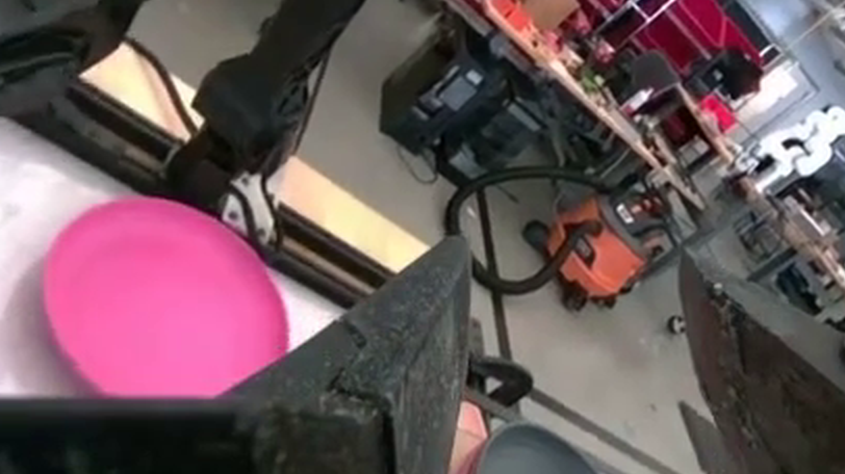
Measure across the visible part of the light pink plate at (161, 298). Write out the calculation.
Physical size ~ 17.7 cm
Opposite edges: (44, 297), (279, 297)
Apparent size = 279 - 44 = 235 px
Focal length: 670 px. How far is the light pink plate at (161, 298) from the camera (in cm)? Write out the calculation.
Depth = focal length * physical size / apparent size = 670 * 17.7 / 235 = 50.5 cm
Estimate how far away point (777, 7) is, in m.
4.720
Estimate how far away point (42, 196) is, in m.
0.498
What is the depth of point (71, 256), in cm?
46.7
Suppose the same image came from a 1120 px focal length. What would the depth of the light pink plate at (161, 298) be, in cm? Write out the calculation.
Depth = focal length * physical size / apparent size = 1120 * 17.7 / 235 = 84.4 cm
